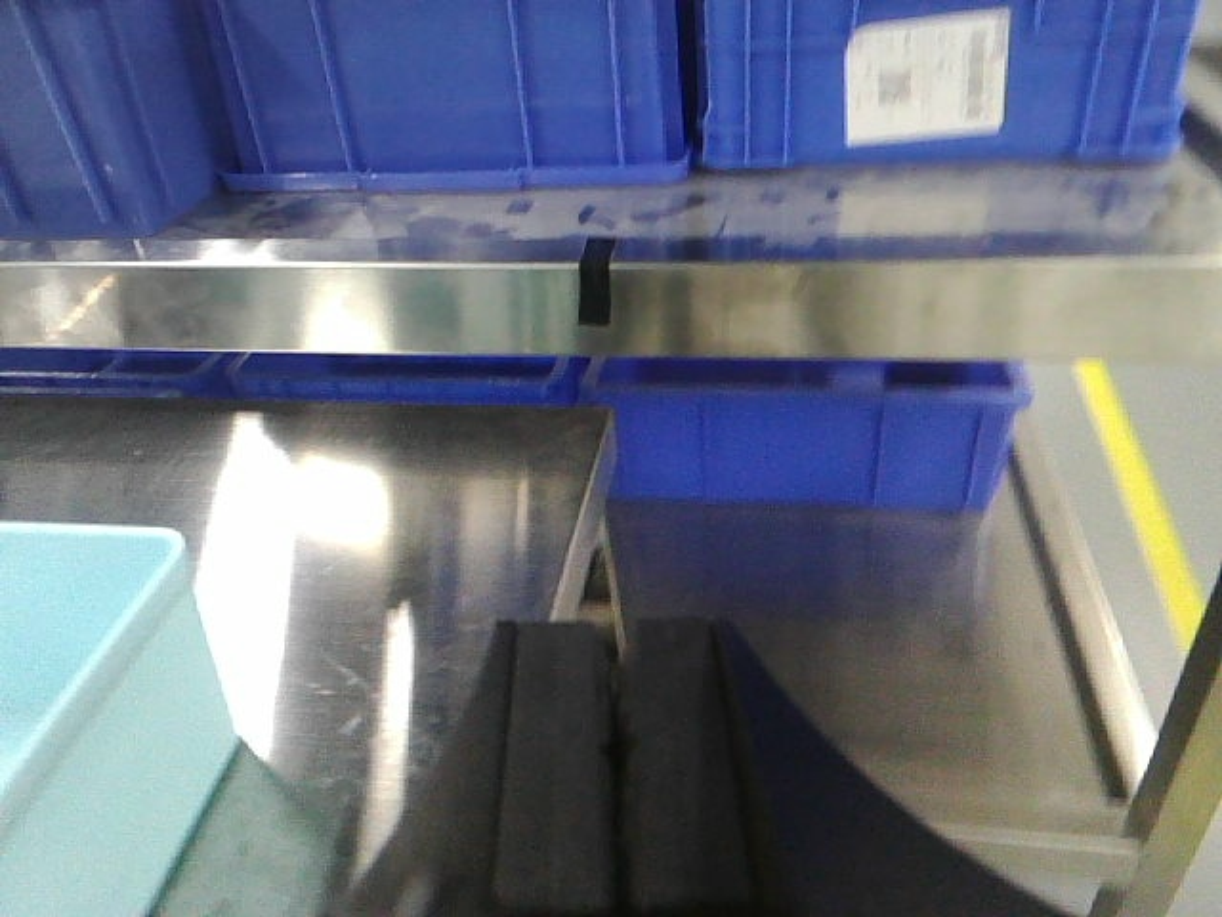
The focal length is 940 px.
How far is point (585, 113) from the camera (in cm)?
64.3
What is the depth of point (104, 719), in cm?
30.3
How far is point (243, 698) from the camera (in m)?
0.41
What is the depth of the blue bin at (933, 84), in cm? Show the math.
True size ≈ 29.5 cm
Edge pixels: (701, 84), (1179, 84)
Apparent size = 1179 - 701 = 478 px
Depth = focal length * true size / apparent size = 940 * 29.5 / 478 = 58.0 cm
